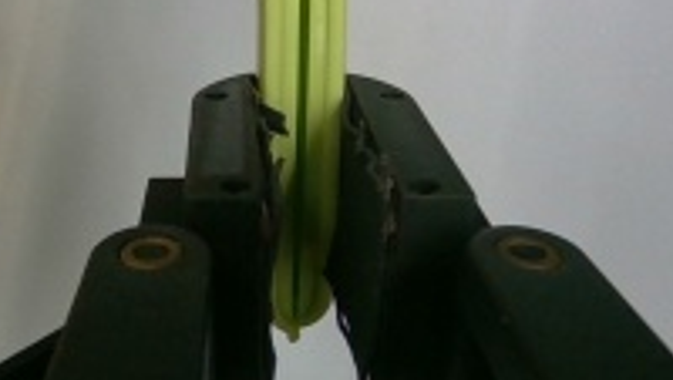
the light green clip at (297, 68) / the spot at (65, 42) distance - 24.1 cm
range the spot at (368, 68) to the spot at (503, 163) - 7.0 cm
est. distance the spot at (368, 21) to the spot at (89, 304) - 26.8 cm
